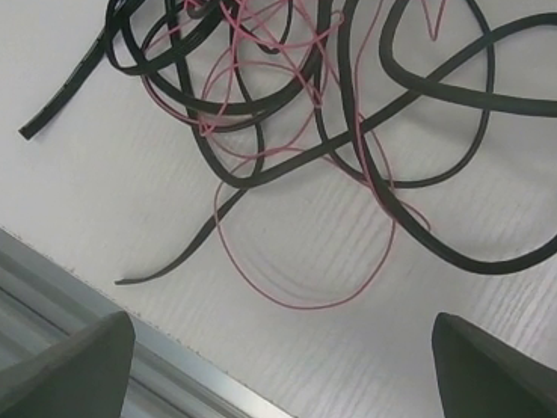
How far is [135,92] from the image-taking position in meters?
0.309

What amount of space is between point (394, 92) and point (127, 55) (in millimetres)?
138

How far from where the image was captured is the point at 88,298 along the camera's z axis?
307 mm

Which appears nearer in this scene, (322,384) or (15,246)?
(322,384)

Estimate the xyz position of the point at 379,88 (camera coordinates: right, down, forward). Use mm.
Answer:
(47, -55, 278)

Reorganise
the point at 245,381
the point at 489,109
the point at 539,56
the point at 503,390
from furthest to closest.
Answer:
the point at 245,381 > the point at 539,56 > the point at 489,109 > the point at 503,390

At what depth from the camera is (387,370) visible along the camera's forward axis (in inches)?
10.53

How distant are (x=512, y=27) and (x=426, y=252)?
105 millimetres

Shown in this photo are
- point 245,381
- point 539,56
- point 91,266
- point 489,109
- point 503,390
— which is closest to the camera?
point 503,390

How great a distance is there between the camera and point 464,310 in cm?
26.2

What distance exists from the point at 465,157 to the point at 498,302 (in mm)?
66

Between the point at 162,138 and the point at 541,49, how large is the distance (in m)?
0.182

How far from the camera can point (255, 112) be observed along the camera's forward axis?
28.2 cm

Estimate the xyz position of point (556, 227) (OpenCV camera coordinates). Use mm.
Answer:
(121, 8, 255)

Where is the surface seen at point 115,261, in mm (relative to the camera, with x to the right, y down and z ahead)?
(-84, 28, 304)

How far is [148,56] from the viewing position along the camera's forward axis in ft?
1.013

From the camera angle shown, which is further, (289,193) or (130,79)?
(130,79)

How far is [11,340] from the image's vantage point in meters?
0.315

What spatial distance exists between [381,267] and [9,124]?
214 millimetres

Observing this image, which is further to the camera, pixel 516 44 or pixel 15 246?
pixel 15 246

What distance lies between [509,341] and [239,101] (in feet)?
0.554

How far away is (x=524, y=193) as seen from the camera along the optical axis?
0.259 metres

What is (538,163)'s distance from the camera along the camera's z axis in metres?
0.259
